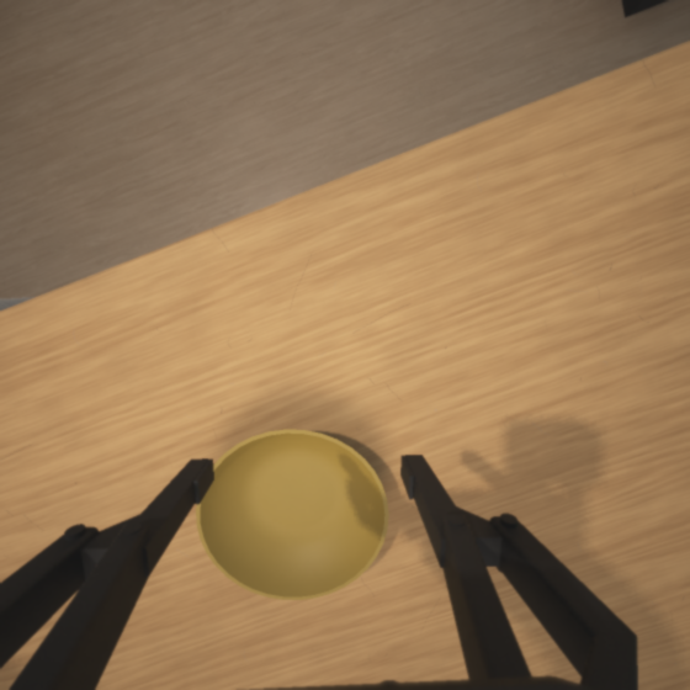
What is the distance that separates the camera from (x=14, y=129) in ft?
3.27

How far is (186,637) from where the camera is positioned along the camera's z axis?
319 mm

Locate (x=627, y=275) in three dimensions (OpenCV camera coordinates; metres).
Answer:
(0.220, -0.054, 0.267)

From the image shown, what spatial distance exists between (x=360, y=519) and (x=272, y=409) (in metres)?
0.12

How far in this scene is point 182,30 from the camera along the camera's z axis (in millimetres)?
962

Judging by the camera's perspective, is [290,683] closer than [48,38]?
Yes

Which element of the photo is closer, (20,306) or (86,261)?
(20,306)

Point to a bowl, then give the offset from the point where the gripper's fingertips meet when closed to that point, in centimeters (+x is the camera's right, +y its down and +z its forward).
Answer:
(292,515), offset (-3.0, 9.7, 15.5)

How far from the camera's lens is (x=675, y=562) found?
317 millimetres

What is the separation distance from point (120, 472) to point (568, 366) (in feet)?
1.25

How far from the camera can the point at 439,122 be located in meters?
1.02

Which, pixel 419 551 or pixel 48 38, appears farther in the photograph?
pixel 48 38

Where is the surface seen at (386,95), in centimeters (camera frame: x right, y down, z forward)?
(12.1, -73.0, 100.5)

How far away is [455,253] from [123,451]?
1.018 feet

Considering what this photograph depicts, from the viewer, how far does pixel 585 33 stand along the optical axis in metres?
0.99

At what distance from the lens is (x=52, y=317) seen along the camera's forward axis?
0.26m

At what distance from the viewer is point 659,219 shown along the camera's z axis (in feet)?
0.85

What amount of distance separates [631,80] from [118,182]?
1.22 m
